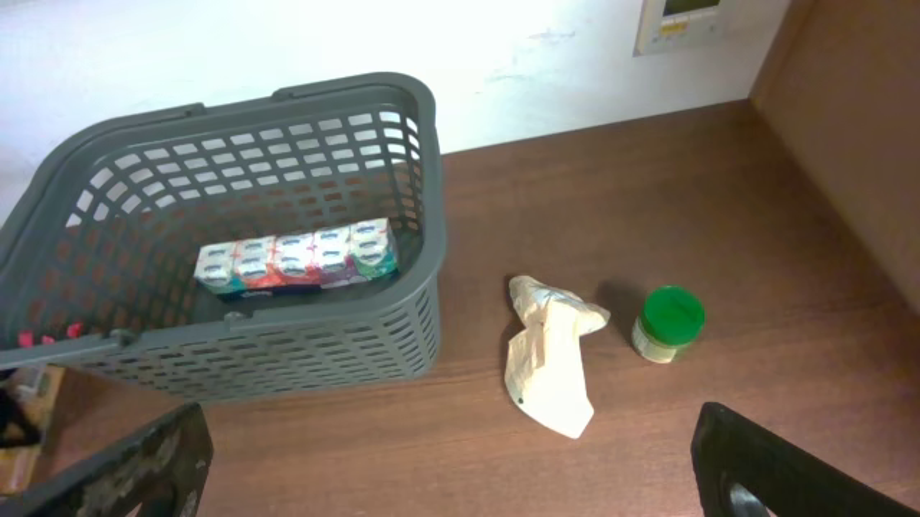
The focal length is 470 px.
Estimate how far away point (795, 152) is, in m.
0.734
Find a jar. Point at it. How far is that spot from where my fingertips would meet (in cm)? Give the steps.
Where the fingertips would meet: pixel (454, 428), depth ≈ 9.5 cm
Jar: pixel (672, 318), depth ≈ 52.3 cm
Forward = object depth - fingertip depth = 52.3 - 9.5 = 42.8 cm
Right of the fingertips ≈ 24.4 cm
Down from the fingertips ≈ 3.4 cm
Straight-line distance = √(forward² + right² + down²) = √(42.8² + 24.4² + 3.4²) = 49.4 cm
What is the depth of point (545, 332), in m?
0.548
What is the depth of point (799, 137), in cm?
71.8
